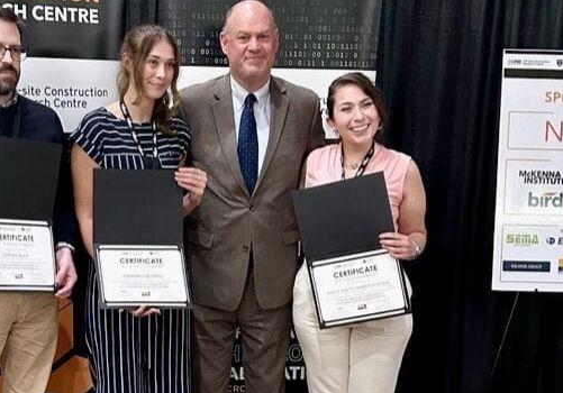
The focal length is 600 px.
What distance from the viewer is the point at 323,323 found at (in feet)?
6.09

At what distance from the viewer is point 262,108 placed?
2073mm

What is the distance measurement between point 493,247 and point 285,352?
1003mm

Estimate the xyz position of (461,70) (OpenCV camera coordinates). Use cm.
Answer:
(81, -57, 280)

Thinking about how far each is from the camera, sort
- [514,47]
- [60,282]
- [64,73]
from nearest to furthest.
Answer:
[60,282] → [64,73] → [514,47]

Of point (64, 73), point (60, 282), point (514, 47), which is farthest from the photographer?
point (514, 47)

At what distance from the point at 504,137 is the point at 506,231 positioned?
38 centimetres

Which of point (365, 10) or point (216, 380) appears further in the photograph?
point (365, 10)

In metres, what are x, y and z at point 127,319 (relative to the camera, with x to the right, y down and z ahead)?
(-0.49, 0.39, 1.90)

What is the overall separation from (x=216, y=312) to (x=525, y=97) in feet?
4.85

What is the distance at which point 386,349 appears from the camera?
6.39 ft

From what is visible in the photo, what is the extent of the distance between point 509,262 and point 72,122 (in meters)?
1.84

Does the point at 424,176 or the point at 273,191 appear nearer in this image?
the point at 273,191

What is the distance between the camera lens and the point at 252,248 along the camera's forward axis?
2024 mm

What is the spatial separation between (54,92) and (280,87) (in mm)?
872

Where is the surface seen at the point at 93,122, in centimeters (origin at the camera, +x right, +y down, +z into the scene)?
(-58, -23, 183)

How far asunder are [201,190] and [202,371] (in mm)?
677

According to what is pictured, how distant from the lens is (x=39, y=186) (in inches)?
69.4

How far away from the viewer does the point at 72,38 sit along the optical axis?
225 cm

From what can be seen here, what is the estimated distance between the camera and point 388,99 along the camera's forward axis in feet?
9.20

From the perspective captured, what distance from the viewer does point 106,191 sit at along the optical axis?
5.78 ft

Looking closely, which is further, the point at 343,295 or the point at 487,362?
the point at 487,362

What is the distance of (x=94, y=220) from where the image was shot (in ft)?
5.81
